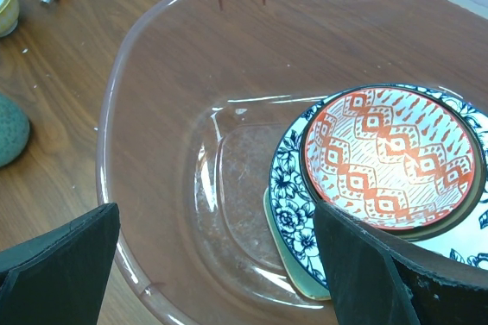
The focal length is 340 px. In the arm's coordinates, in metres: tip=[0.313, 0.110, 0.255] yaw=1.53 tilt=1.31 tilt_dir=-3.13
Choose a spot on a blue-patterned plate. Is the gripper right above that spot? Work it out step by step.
Blue-patterned plate: pixel (464, 243)
Going straight down, the gripper lands at: (256, 277)
Offset right in the image ≈ 0.177 m
Offset up in the image ≈ 0.014 m
Image right, in the arm's axes = (cos(yaw), sin(yaw)) = (cos(1.53), sin(1.53)) = (0.041, 0.999)
Image up, in the arm's axes = (-sin(yaw), cos(yaw)) = (-0.999, 0.041)
Move = offset right · image right + offset up · image up = 0.177 · (0.041, 0.999) + 0.014 · (-0.999, 0.041) = (-0.007, 0.177) m
New position = tip + move = (0.313, 0.110) + (-0.007, 0.177) = (0.306, 0.287) m
Distance to move = √((-0.007)² + 0.177²) = 0.177 m
Lined up (within 0.02 m)? 0.177 ≥ 0.02, so no
